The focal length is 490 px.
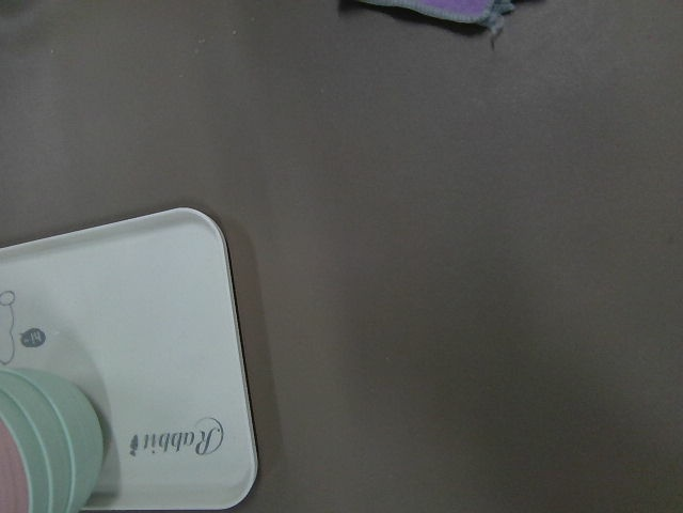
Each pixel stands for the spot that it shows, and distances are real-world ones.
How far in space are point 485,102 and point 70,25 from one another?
1.124ft

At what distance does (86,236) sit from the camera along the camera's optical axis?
1.308 ft

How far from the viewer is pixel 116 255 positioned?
394mm

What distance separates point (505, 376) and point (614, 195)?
0.126 m

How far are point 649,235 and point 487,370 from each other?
12.3 centimetres

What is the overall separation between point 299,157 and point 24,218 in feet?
0.849

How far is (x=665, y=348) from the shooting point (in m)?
0.281

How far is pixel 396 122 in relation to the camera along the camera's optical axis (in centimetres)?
32.7

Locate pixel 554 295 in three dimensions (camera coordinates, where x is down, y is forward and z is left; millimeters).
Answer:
(25, 299, -128)

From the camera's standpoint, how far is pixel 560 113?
29.6cm

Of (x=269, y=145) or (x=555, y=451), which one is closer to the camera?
(x=555, y=451)

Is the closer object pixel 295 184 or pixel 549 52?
pixel 549 52

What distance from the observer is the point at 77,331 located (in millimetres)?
406

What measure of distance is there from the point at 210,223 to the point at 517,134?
0.714 ft

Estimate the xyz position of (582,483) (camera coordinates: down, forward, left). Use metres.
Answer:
(0.137, 0.295, -0.143)

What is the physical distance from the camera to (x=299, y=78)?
1.138 ft

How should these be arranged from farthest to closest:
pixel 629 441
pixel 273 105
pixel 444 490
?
pixel 273 105 > pixel 444 490 > pixel 629 441

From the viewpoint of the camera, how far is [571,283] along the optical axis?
29.6 cm

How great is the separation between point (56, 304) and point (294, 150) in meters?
0.245

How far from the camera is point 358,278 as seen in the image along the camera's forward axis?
0.336m

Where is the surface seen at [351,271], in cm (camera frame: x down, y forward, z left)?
(1.2, 33.7, -0.6)

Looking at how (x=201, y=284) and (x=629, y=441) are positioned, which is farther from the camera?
(x=201, y=284)

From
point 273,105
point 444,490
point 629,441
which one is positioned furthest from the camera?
point 273,105
